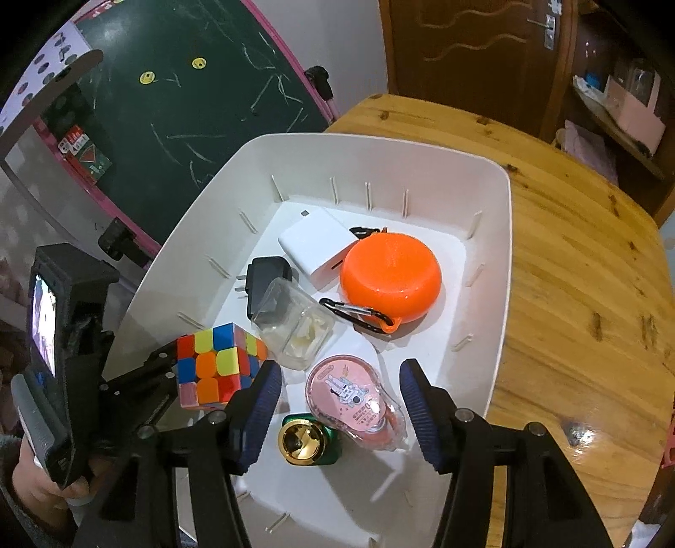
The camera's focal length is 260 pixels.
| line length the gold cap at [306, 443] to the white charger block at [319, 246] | 0.152 metres. |
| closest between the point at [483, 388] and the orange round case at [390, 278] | The point at [483, 388]. |
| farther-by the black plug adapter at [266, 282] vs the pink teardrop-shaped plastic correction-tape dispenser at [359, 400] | 0.067 metres. |
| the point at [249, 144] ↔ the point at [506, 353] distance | 0.312 metres. |
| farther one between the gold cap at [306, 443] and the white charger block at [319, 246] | The white charger block. |
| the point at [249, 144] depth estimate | 0.221 metres. |
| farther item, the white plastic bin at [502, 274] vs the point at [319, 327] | The point at [319, 327]. |
